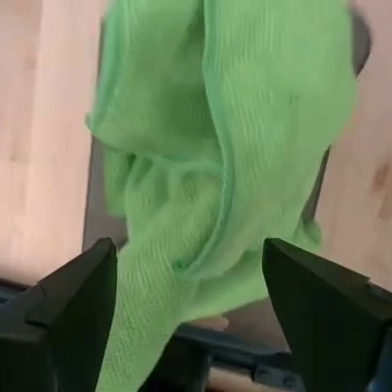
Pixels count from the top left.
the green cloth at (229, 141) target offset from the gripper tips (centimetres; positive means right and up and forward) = [1.6, 3.1, 3.2]
